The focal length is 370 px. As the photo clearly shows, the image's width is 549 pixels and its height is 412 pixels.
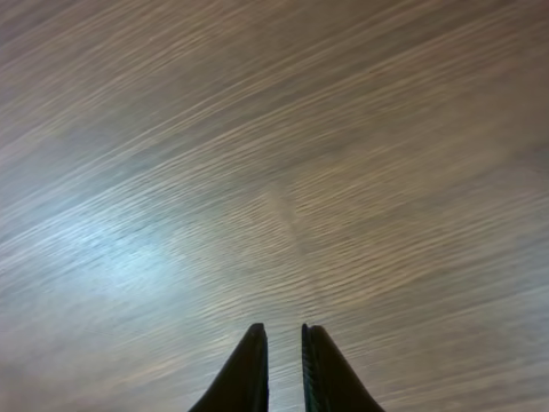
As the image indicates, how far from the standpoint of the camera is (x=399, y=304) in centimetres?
25.1

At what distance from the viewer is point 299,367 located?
27.3 centimetres

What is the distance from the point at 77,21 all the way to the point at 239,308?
0.238 meters

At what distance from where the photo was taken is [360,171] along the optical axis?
0.244 m

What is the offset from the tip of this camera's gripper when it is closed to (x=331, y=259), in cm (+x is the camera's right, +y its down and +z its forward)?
(3.5, 0.2, 16.2)

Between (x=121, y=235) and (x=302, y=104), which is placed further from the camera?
(x=121, y=235)

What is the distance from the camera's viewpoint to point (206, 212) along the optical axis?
27.0cm

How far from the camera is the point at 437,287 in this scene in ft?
0.800

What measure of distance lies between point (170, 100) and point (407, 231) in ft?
0.613

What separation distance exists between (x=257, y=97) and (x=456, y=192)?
14.5 centimetres

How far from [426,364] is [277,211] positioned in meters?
0.149

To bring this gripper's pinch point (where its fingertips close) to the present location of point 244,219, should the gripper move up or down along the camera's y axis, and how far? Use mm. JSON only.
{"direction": "up", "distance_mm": 25}

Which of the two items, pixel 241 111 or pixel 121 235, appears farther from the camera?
pixel 121 235

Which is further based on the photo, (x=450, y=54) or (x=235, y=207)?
(x=235, y=207)

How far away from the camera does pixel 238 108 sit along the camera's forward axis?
0.837ft

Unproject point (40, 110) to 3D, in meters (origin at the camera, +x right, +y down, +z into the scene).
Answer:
(-0.176, -0.072, 0.287)

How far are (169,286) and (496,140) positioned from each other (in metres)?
0.248

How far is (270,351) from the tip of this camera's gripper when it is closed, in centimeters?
19.5

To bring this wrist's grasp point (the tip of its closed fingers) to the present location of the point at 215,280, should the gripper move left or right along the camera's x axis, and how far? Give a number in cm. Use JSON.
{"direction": "left", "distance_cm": 4.7}

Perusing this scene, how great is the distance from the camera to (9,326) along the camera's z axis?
321 millimetres

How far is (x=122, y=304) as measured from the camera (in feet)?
0.970

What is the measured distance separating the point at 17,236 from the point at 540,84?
0.391 meters

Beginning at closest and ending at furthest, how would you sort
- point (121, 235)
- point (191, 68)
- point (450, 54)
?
point (450, 54), point (191, 68), point (121, 235)

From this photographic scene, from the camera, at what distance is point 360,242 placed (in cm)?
25.0

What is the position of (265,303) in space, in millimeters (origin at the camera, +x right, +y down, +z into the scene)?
(-6, 71, 271)

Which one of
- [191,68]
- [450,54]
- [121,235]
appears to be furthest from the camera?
[121,235]

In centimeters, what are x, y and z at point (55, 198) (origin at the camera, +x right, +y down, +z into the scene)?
(-16.9, -0.6, 29.5)
